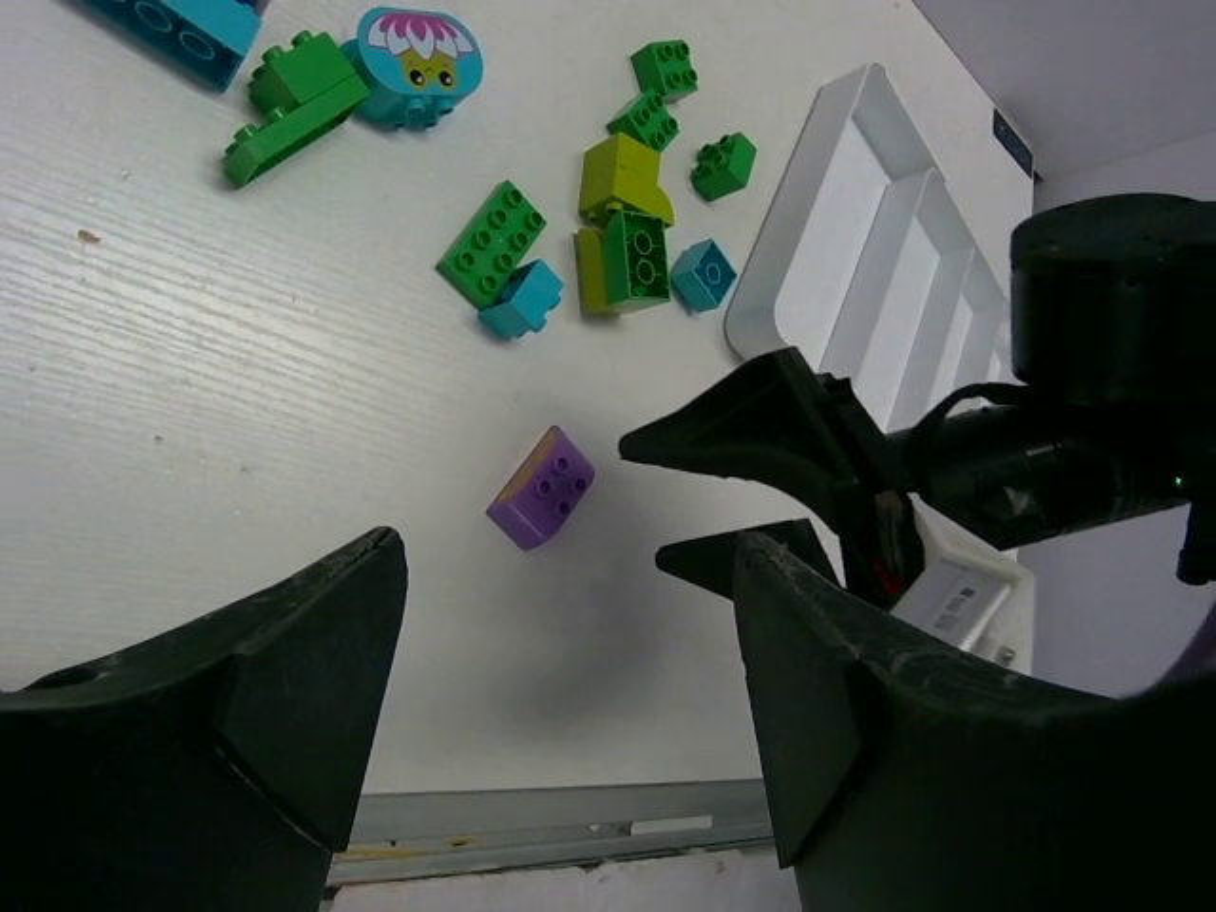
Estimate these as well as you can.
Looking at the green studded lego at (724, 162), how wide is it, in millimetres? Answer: 42 millimetres
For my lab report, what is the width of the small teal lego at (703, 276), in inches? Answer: 1.6 inches
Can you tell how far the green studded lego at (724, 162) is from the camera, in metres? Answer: 0.471 metres
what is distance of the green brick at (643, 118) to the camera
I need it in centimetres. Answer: 44.0 centimetres
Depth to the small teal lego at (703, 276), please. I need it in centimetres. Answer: 46.6 centimetres
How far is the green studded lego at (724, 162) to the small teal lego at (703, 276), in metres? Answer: 0.076 metres
